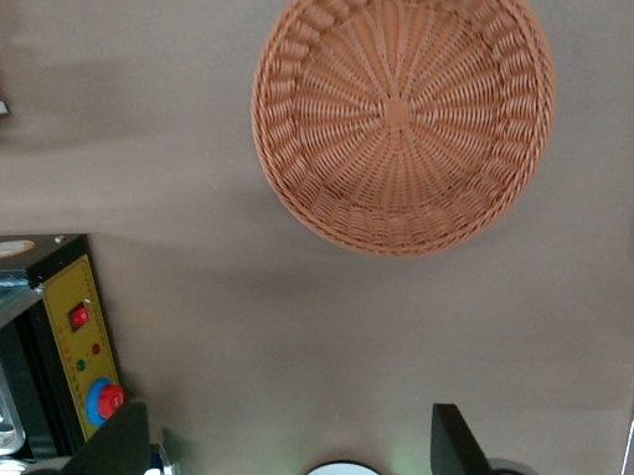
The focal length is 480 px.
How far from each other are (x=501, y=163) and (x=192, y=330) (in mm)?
430

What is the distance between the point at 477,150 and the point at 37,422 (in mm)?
570

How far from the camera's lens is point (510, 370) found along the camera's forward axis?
614 millimetres

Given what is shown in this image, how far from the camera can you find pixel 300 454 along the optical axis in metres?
0.688

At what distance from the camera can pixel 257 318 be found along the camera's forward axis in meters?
0.619

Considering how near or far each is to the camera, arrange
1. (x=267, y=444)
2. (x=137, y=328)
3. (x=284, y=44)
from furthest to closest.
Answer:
(x=267, y=444) > (x=137, y=328) > (x=284, y=44)

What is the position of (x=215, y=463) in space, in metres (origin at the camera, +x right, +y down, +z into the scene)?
(-0.152, 0.338, 0.707)

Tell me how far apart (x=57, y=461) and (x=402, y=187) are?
0.506 m

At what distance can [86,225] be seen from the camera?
596mm

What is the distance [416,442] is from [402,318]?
201 millimetres

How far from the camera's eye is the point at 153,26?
51.5 centimetres

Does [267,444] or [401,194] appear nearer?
[401,194]

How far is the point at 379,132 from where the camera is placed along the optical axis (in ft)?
1.701

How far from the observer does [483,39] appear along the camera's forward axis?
0.477 meters

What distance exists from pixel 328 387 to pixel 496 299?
250mm

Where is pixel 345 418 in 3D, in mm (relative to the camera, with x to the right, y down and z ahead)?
(40, 253, 661)

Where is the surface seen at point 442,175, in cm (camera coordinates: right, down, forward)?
(13.8, -6.8, 52.8)

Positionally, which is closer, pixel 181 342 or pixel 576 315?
pixel 576 315

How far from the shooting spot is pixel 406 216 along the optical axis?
540 mm

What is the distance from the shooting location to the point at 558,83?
498 mm

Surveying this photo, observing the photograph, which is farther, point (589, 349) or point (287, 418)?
point (287, 418)

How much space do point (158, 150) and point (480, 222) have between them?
1.202 ft

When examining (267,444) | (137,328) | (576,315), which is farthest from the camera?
(267,444)
